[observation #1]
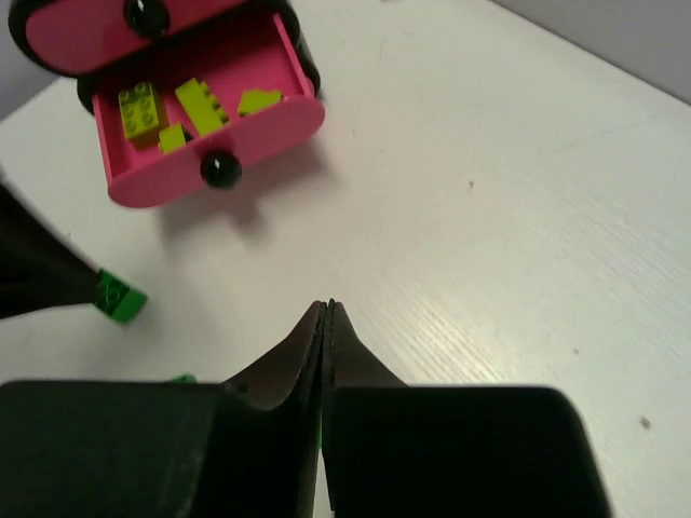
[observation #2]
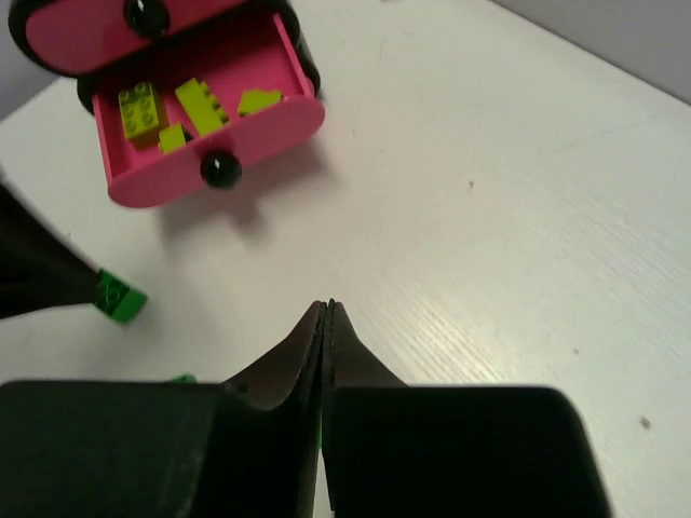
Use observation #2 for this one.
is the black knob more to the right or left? left
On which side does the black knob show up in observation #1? left
